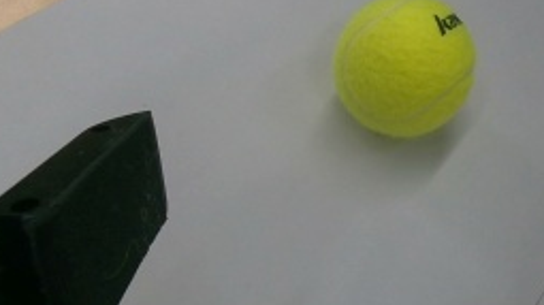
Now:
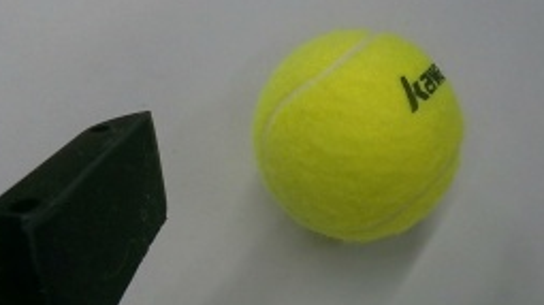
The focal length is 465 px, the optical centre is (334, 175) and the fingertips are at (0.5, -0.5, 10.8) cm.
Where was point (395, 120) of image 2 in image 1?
[431, 39]
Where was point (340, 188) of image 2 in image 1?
[395, 81]
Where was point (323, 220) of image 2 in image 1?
[383, 108]
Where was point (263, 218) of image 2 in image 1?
[333, 131]
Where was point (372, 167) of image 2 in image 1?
[415, 67]
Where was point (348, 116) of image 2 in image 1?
[401, 35]
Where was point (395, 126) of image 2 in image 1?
[431, 43]
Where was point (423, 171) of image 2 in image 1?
[448, 74]
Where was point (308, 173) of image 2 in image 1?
[376, 74]
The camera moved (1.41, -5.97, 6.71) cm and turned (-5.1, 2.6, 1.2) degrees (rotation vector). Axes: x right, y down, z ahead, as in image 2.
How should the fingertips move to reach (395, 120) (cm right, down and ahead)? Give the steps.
In image 1: (431, 39)
Lens distortion: small
Without the rotation = (431, 39) rotated by (5.1, -2.6, -1.2) degrees = (408, -8)
Disparity in y = -8 - 120 = -128 px
Pixels from centre = -8 - 175 = -183 px
Depth = (focal length * move down - pixels from centre * move ahead) / disparity = (465 * (-5.97) - (-183) * 6.71) / (-128) = (-2776.05 - (-1227.93)) / (-128) = -1548.12 / (-128) = 12.1 cm
Right of the camera = (x - centre x) * depth / focal length = (395 - 334) * 12.1 / 465 = 1.6 cm
Down from the camera = (y - centre y) * depth / focal length = (120 - 175) * 12.1 / 465 = -1.4 cm
From the fingertips = (right, down, depth) - fingertips = (1.6, -1.4, 12.1) - (0.5, -0.5, 10.8) = (1.1, -0.9, 1.3) cm
Would closing now pinch that exact spot? no
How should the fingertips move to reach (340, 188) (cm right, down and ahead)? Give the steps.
In image 1: (395, 81)
Lens distortion: small
Without the rotation = (395, 81) rotated by (5.1, -2.6, -1.2) degrees = (372, 37)
Disparity in y = 37 - 188 = -151 px
Pixels from centre = 37 - 175 = -138 px
Depth = (focal length * move down - pixels from centre * move ahead) / disparity = (465 * (-5.97) - (-138) * 6.71) / (-151) = (-2776.05 - (-925.98)) / (-151) = -1850.07 / (-151) = 12.3 cm
Right of the camera = (x - centre x) * depth / focal length = (340 - 334) * 12.3 / 465 = 0.2 cm
Down from the camera = (y - centre y) * depth / focal length = (188 - 175) * 12.3 / 465 = 0.3 cm
From the fingertips = (right, down, depth) - fingertips = (0.2, 0.3, 12.3) - (0.5, -0.5, 10.8) = (-0.3, 0.8, 1.5) cm
Would closing now pinch that exact spot? maybe
